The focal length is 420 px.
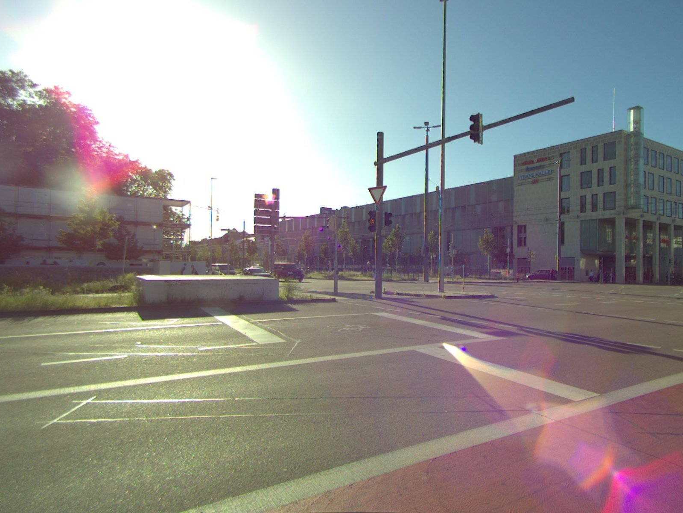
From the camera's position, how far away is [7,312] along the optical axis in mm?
10065

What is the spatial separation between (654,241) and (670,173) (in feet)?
40.6

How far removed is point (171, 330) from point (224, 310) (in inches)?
123

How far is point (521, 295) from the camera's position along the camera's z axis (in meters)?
18.1

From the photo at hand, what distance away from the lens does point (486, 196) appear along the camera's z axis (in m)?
77.6

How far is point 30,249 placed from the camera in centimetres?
4104

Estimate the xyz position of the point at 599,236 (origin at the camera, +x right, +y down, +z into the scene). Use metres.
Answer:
(38.83, -2.92, 61.79)

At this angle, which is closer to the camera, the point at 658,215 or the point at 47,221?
the point at 47,221

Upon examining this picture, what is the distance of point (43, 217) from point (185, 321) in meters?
41.4

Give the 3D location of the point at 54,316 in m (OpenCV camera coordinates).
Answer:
(-6.44, 1.29, 9.70)

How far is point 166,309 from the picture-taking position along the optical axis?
11025mm

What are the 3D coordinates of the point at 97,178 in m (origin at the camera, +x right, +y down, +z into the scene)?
(-28.58, -8.70, 50.54)

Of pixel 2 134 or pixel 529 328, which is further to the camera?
pixel 2 134

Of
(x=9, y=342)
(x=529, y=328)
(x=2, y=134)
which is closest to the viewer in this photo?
(x=9, y=342)

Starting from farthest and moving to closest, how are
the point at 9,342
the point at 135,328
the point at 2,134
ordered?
the point at 2,134
the point at 135,328
the point at 9,342

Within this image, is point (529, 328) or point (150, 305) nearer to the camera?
point (529, 328)

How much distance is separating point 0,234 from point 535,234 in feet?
228

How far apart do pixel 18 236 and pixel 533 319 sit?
42.5m

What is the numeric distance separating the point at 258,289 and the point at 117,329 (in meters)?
5.51

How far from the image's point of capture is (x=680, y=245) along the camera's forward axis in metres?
68.6

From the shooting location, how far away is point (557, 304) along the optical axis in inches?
552

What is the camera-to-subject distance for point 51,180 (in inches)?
1872

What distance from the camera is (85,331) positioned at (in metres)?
7.90
